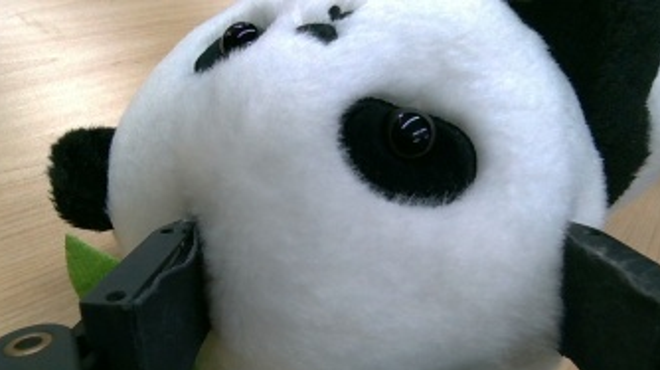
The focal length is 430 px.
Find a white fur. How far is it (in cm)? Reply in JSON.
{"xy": [388, 303], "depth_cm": 7.5}
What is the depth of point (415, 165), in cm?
7.7
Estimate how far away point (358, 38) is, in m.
0.088
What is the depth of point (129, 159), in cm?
10.2
